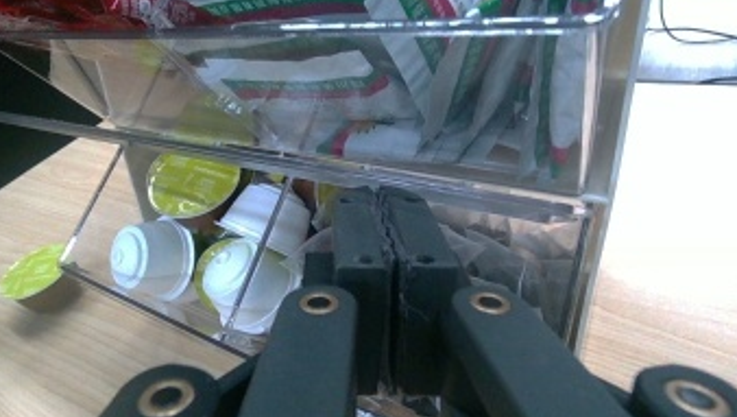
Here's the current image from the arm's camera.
Q: Verify: the spot at pixel (400, 121) has smaller depth from the camera than the spot at pixel (670, 116).
1: No
2: Yes
A: 2
Q: Measure the spot at pixel (400, 121) to the spot at pixel (79, 156), straight line.
1: 0.522 m
2: 0.976 m
3: 1.827 m
4: 3.418 m
A: 1
Q: distance from camera to the spot at pixel (44, 236)?
1: 0.254 m
2: 0.703 m
3: 0.422 m
4: 0.153 m
A: 3
Q: As seen in the photo, which lies farther from the camera: the spot at pixel (79, 156) or the spot at pixel (648, 219)?
1: the spot at pixel (79, 156)
2: the spot at pixel (648, 219)
A: 1
Q: What distance is the spot at pixel (258, 14) from the camera at?
1: 0.100 m
2: 0.156 m
A: 2
Q: Does the spot at pixel (225, 363) lie beyond 0.5 m of the camera?
1: No
2: Yes
A: 1
Q: how far apart the spot at pixel (670, 116) and the spot at pixel (258, 14)
1: 0.224 m
2: 0.137 m
3: 0.605 m
4: 0.368 m
A: 4
